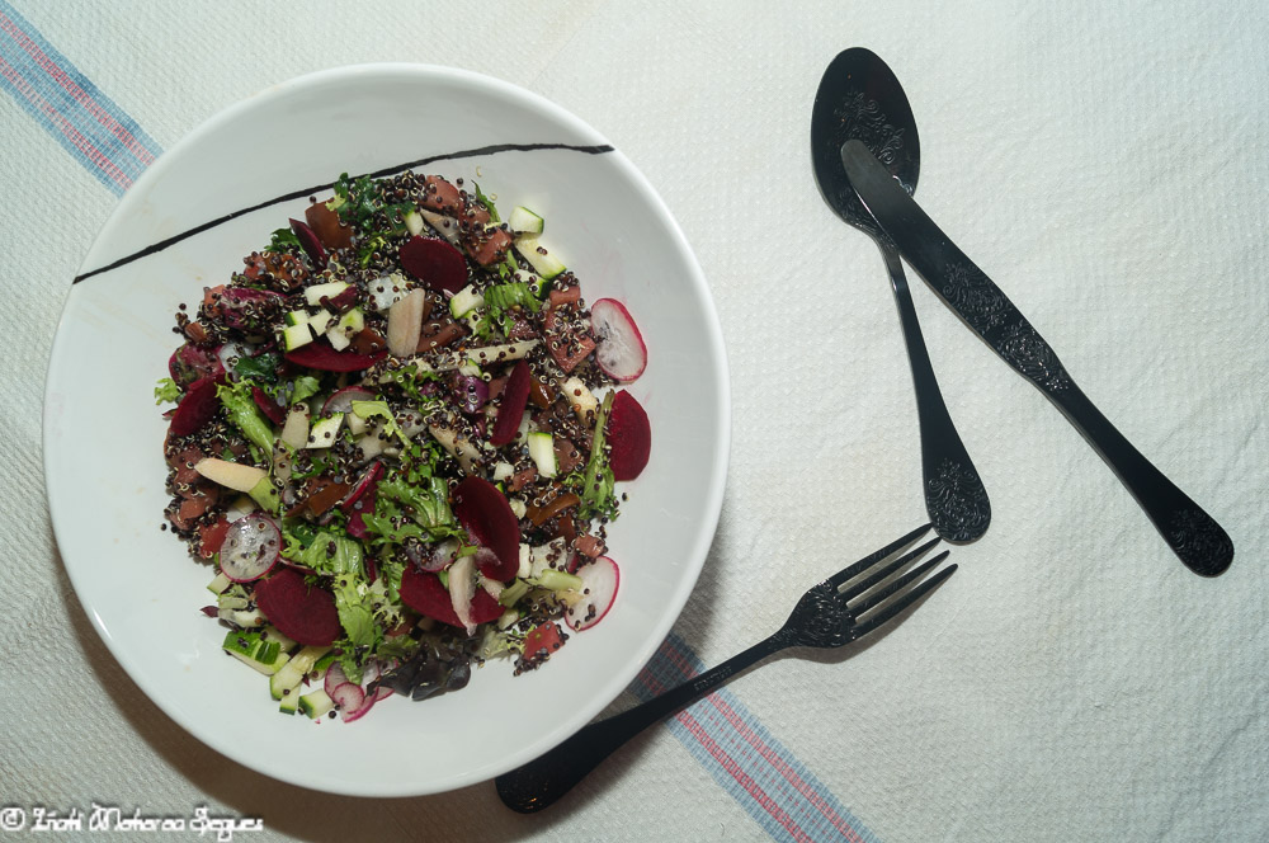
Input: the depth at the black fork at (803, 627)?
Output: About 38.6 centimeters from the camera.
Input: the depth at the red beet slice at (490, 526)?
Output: About 32.7 centimeters from the camera.
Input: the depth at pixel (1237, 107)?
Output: About 43.2 centimeters from the camera.
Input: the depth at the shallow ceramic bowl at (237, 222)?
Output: About 34.9 centimeters from the camera.
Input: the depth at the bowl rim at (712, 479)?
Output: About 31.8 centimeters from the camera.
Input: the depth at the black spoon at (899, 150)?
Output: About 40.8 centimeters from the camera.
